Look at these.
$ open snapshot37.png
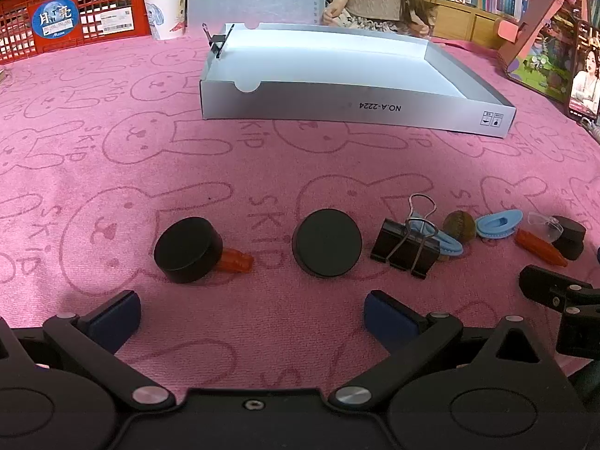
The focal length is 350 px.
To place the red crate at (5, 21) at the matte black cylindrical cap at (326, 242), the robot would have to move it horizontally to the right in the image.
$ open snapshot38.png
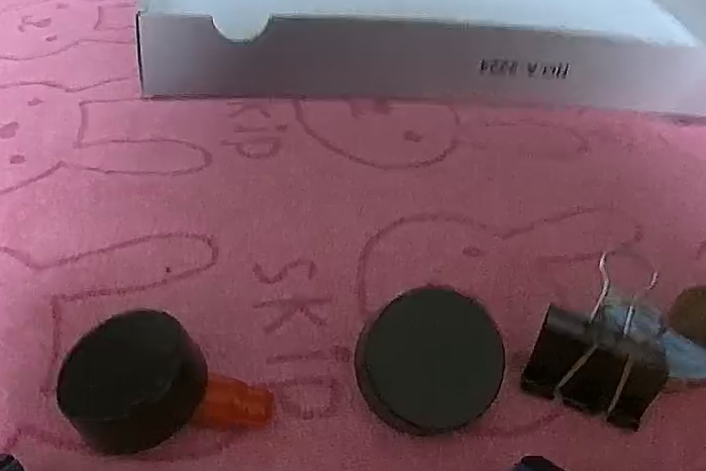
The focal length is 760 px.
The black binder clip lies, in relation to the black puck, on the right side of it in the image.
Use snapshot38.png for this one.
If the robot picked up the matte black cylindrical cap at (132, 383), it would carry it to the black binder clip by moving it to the right in the frame.
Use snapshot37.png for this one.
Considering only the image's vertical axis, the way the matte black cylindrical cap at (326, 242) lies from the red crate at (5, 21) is down.
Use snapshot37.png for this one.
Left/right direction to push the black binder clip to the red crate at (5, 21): left.
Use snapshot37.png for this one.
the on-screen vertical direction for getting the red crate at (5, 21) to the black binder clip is down
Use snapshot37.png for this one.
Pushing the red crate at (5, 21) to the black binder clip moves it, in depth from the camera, closer
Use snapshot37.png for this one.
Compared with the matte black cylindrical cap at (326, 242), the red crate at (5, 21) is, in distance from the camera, farther.
